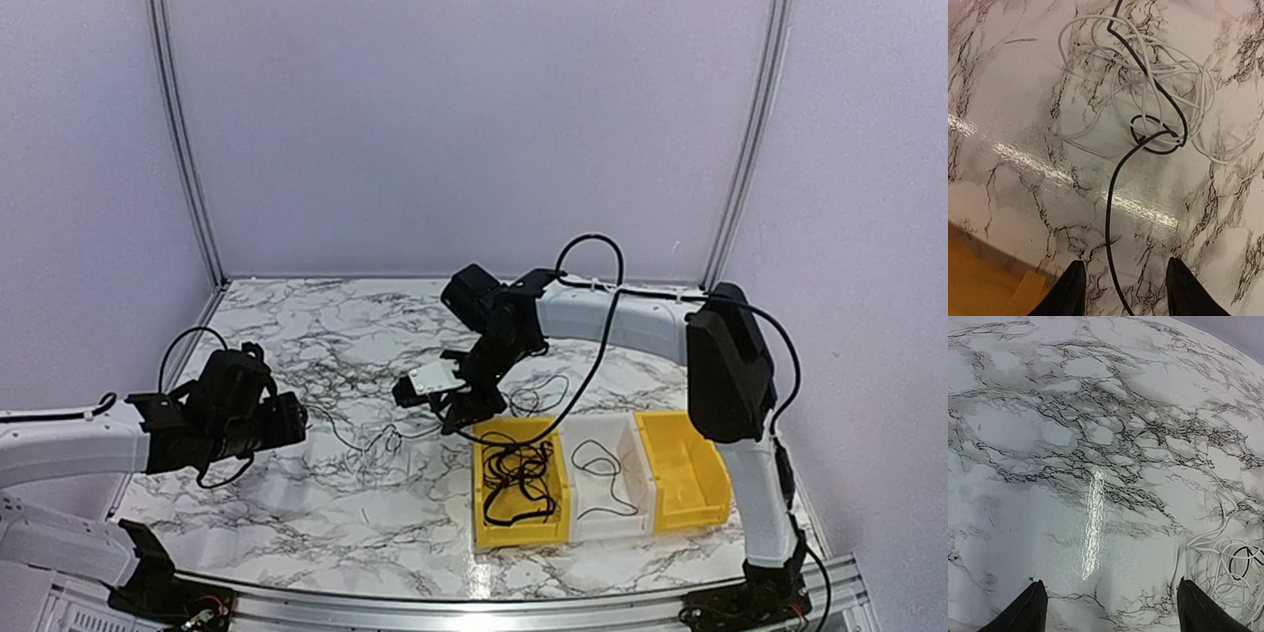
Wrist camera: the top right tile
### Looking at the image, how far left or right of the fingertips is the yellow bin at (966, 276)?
0.101 meters to the left

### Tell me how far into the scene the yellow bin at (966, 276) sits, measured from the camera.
0.104 meters

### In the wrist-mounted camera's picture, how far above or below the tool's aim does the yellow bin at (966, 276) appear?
0.027 meters down

